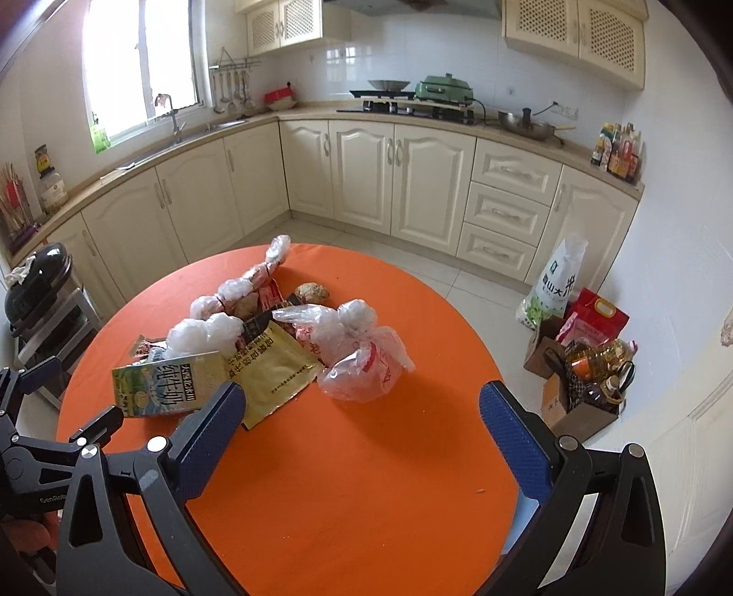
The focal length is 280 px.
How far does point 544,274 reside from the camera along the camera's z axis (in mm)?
986

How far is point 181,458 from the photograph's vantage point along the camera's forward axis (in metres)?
0.061

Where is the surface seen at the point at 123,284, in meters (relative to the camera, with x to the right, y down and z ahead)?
(-1.137, -0.080, 1.007)

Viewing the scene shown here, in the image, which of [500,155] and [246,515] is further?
[500,155]

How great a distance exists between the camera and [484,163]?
1036 millimetres

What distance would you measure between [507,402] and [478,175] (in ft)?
4.109

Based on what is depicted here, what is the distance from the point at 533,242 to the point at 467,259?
0.378 metres

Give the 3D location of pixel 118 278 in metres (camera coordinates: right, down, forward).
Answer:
(-1.140, -0.109, 0.973)

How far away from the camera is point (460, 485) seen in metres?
0.179

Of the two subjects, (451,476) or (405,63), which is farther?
(405,63)

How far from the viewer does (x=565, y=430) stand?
68.7cm

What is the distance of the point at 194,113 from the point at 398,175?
4.800 feet

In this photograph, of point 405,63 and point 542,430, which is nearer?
point 542,430

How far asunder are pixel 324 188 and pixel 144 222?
3.402ft

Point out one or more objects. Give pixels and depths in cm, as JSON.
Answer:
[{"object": "pink-printed plastic bag", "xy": [361, 362], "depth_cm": 21.5}, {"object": "green-and-white milk carton", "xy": [164, 385], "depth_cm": 19.0}, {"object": "round orange table", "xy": [366, 481], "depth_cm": 18.9}, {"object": "tan pouch", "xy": [270, 371], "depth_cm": 25.5}]

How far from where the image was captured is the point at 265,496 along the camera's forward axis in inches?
6.93

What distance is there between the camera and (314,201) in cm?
170.8

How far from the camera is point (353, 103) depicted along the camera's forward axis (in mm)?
1604
